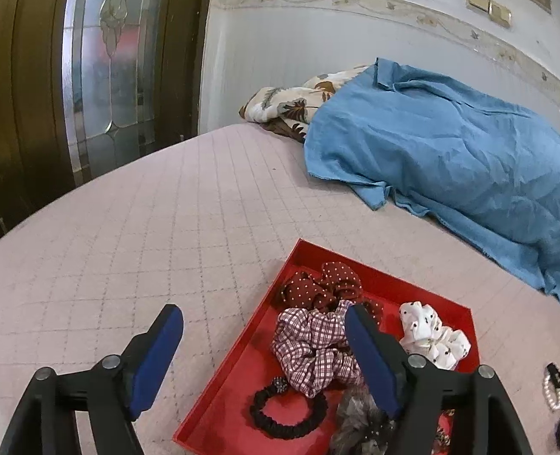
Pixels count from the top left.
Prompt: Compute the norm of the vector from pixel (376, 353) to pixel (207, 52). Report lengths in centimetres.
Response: Around 118.1 centimetres

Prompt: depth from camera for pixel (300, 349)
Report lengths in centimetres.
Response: Around 18.2 centimetres

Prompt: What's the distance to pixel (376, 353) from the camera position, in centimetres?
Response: Around 7.6 centimetres

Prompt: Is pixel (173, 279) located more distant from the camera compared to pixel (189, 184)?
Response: No

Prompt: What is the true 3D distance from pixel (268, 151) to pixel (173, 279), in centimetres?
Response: Around 43.2 centimetres

